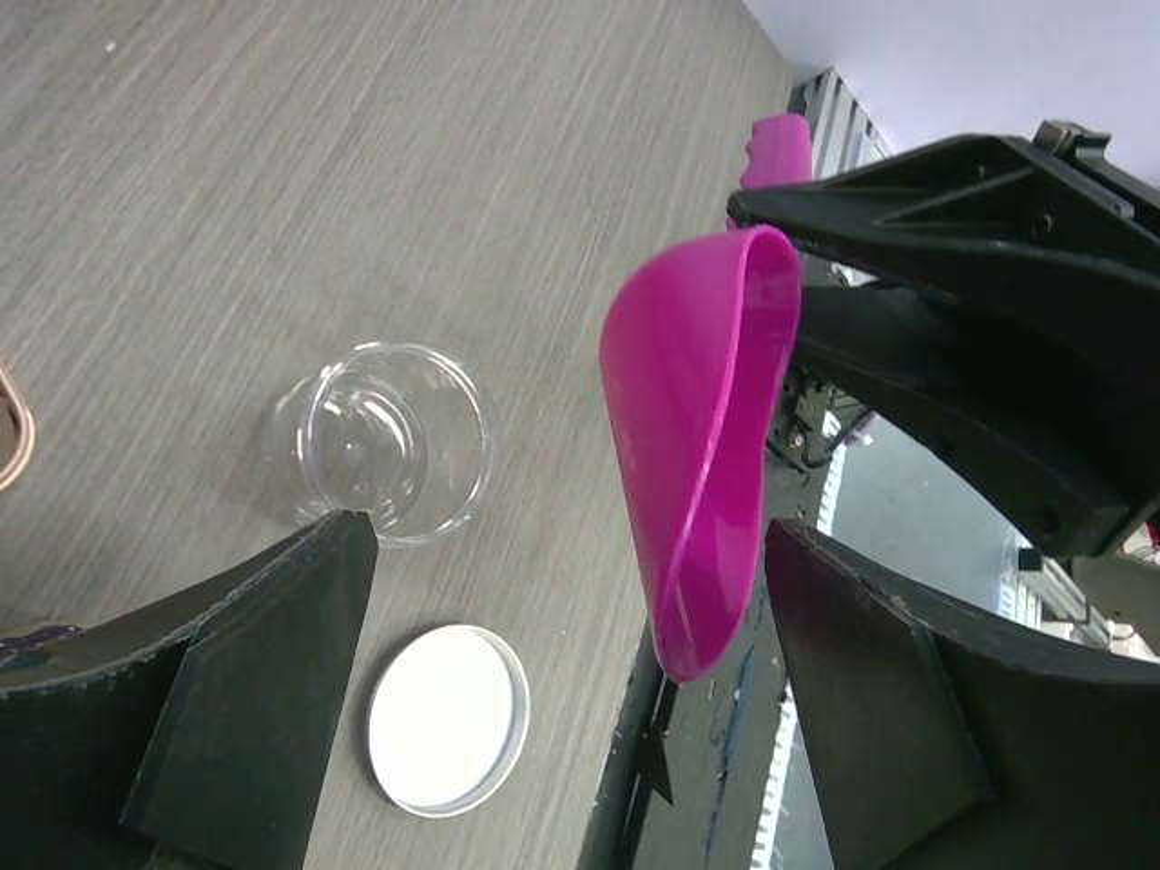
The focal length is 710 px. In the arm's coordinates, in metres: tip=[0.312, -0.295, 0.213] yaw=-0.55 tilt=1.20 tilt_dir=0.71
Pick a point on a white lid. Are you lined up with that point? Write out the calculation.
White lid: at (448, 705)
Spot straight below the gripper: (565, 525)
Gap right in the image ≈ 0.083 m, after correcting for the viewing angle (in raw pixels, the point is left of the landing spot)
Gap up in the image ≈ -0.066 m
Image right, in the arm's axes = (cos(yaw), sin(yaw)) = (cos(-0.55), sin(-0.55)) = (0.853, -0.523)
Image up, in the arm's axes = (-sin(yaw), cos(yaw)) = (0.523, 0.853)
Move = gap right · image right + gap up · image up = 0.083 · (0.853, -0.523) + (-0.066) · (0.523, 0.853) = (0.036, -0.100) m
Goal = tip + move = (0.312, -0.295) + (0.036, -0.100) = (0.348, -0.395) m
Length of the move = √(0.036² + (-0.100)²) = 0.106 m
Lined up (within 0.02 m)? 0.106 ≥ 0.02, so no
